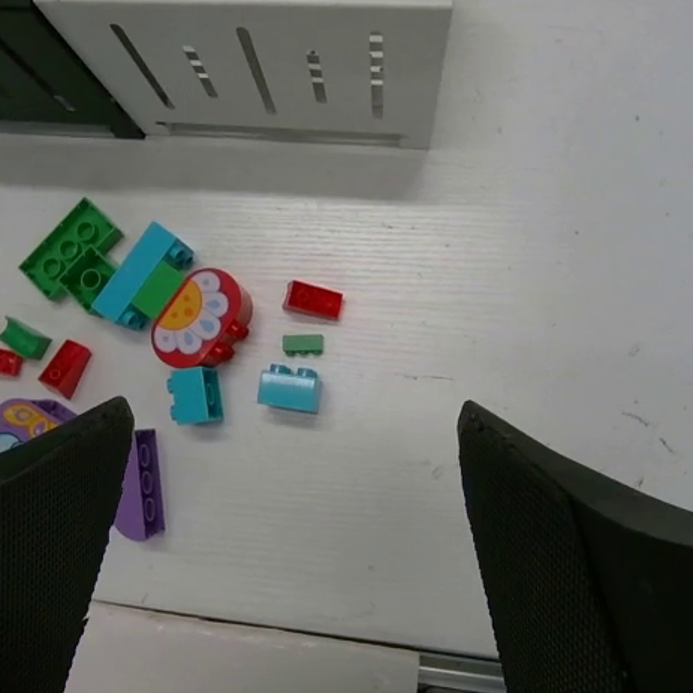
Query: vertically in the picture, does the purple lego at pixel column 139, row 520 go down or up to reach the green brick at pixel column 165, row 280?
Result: up
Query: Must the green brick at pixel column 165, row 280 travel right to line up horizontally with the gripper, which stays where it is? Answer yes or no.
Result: yes
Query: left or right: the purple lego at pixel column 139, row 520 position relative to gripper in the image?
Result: left
